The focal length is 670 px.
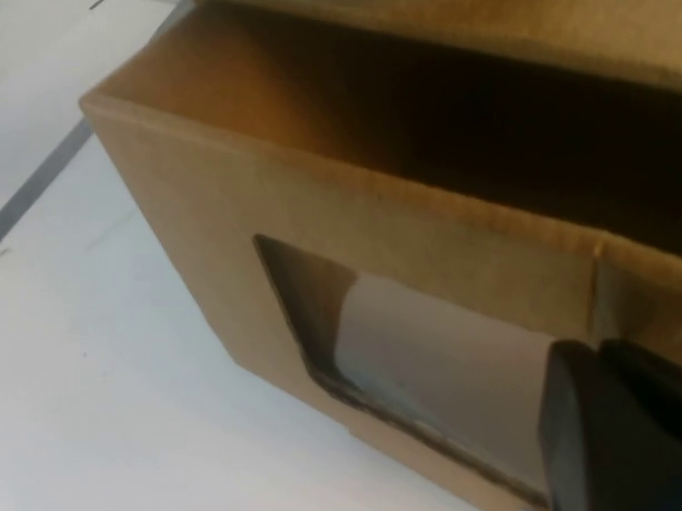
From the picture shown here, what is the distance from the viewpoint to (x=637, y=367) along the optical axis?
98 mm

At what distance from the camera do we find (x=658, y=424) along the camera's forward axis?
0.266 feet

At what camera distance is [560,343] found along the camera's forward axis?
11.4cm

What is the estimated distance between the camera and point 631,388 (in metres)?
0.093

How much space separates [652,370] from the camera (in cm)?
9.7

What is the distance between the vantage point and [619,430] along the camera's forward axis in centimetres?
7.8

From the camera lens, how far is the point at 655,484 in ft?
0.208

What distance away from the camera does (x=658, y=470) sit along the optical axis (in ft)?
0.221

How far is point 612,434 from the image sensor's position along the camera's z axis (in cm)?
7.7

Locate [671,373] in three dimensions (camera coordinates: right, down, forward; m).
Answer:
(0.047, 0.017, 0.096)

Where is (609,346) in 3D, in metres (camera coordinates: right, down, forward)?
(0.043, 0.015, 0.109)

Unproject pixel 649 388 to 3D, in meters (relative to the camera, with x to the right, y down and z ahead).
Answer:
(0.042, 0.018, 0.093)
